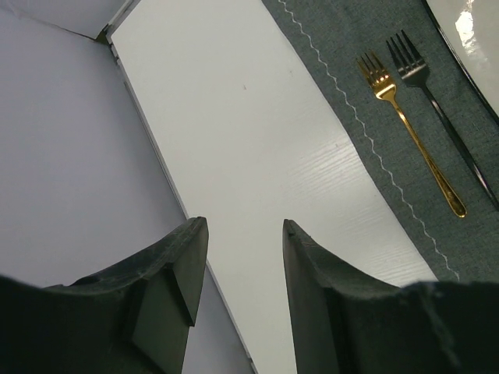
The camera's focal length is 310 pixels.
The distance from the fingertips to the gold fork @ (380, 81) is 290 millimeters.
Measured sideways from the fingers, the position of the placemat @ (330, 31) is 96 millimeters right.
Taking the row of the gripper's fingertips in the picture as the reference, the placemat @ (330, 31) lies above it.
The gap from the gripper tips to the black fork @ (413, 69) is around 298 millimeters.
